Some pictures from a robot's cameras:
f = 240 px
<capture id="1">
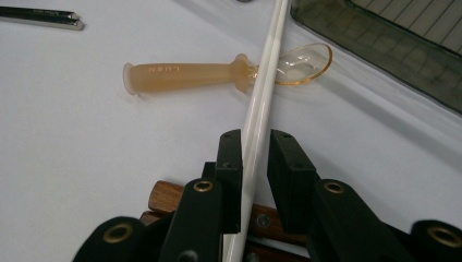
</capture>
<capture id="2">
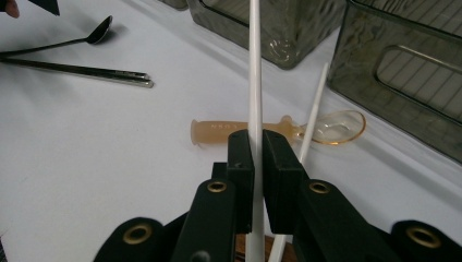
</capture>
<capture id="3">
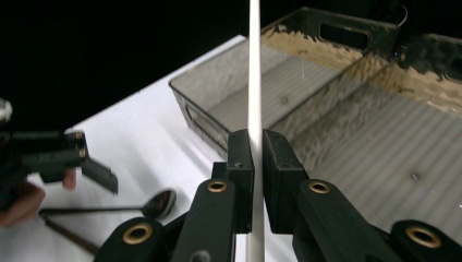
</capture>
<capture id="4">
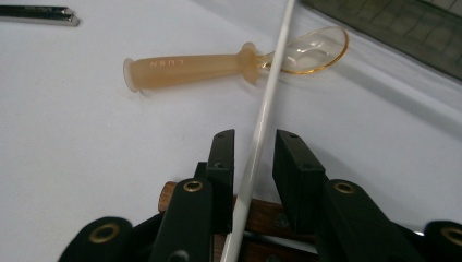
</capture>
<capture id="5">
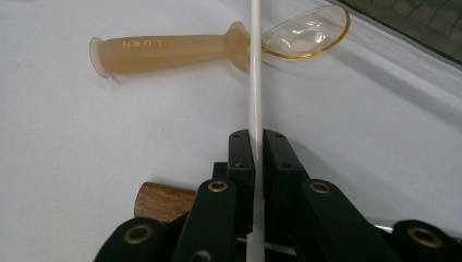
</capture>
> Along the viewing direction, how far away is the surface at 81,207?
11.1 cm
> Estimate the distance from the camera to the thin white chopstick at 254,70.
11.7 cm
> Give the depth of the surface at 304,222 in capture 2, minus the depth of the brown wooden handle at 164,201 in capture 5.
-3.3 cm
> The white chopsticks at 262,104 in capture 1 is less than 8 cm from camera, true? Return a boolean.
False
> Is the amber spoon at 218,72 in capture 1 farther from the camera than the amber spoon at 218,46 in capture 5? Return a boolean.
True
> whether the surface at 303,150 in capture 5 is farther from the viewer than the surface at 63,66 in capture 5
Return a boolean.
False
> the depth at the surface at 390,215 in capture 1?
11.5 cm
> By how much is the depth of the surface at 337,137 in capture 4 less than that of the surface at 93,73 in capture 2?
13.9 cm
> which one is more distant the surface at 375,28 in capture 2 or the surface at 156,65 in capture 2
The surface at 156,65 in capture 2
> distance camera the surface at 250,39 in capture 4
15.5 cm
